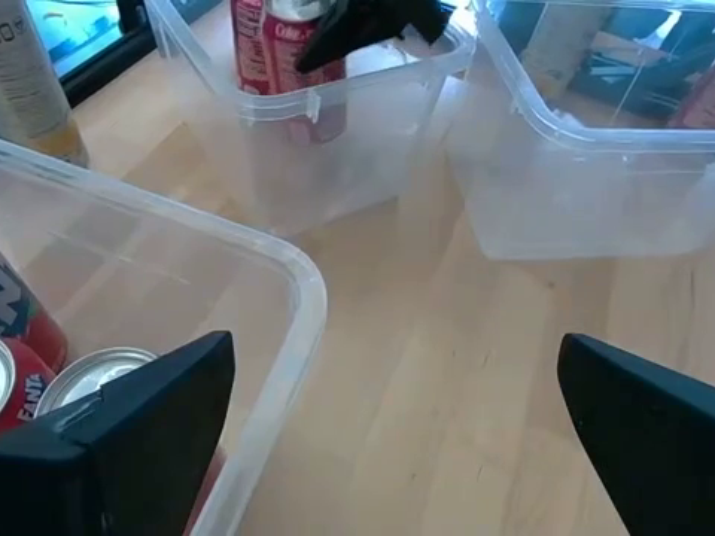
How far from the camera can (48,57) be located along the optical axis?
0.340 meters

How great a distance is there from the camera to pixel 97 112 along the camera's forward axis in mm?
455

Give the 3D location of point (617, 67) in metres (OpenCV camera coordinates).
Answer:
(0.267, -0.206, 0.505)

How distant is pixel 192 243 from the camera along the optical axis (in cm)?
21.6

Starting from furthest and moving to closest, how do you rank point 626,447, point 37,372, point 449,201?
1. point 449,201
2. point 37,372
3. point 626,447

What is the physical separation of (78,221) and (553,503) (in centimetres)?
31.9

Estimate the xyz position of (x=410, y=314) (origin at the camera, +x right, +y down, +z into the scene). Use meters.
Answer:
(0.040, 0.036, 0.370)

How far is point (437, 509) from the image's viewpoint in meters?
0.292

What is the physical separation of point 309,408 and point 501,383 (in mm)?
138

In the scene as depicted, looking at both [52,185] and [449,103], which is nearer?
[52,185]

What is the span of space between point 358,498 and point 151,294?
0.667 feet

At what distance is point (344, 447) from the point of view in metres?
0.305

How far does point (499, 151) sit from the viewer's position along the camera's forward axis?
367 millimetres

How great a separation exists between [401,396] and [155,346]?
0.173 metres

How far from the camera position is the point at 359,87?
29.5 centimetres

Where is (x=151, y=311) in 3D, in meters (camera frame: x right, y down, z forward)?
(-0.149, 0.032, 0.341)

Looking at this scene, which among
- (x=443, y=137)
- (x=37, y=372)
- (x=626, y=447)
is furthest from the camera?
(x=443, y=137)

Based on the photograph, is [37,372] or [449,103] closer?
[37,372]

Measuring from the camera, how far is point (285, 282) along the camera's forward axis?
206mm

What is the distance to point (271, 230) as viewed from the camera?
0.392m

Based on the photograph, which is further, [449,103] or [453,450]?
[449,103]

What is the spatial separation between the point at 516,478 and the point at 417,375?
3.51 inches

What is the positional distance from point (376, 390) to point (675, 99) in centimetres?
42.6
